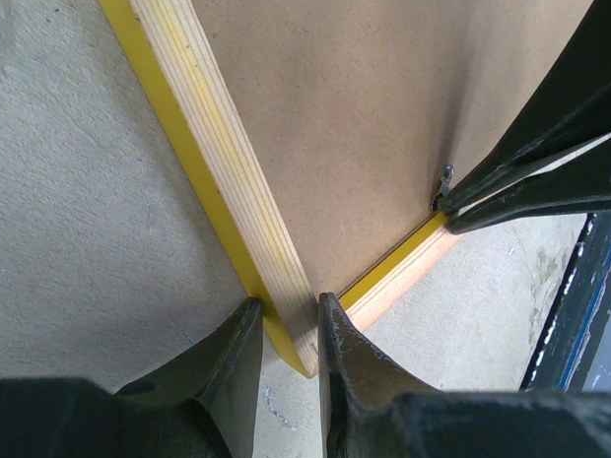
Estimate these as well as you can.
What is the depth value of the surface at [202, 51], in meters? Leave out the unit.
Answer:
0.110
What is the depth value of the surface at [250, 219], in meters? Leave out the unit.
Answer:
0.126
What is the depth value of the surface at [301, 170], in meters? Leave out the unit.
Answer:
0.146
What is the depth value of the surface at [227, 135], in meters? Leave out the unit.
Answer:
0.118
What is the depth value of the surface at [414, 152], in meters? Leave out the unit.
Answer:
0.178
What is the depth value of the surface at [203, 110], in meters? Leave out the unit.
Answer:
0.113
